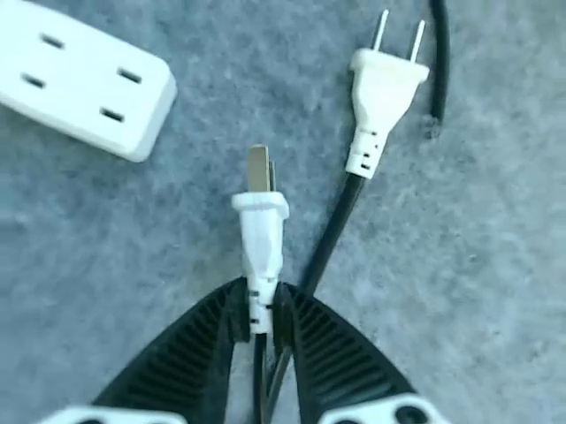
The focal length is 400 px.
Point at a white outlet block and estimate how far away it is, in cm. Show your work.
Location: (84, 84)
Edge pixels: (52, 127), (96, 29)
Size in pixels = sqrt((96 - 52)^2 + (127 - 29)^2) = 107 px
Physical size ≈ 3.0 cm
Distance from the camera = focal length * physical size / size in pixels = 400 * 3.0 / 107 = 11.2 cm
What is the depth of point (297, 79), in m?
0.134
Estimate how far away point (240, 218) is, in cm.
11.3
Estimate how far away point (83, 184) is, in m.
0.129
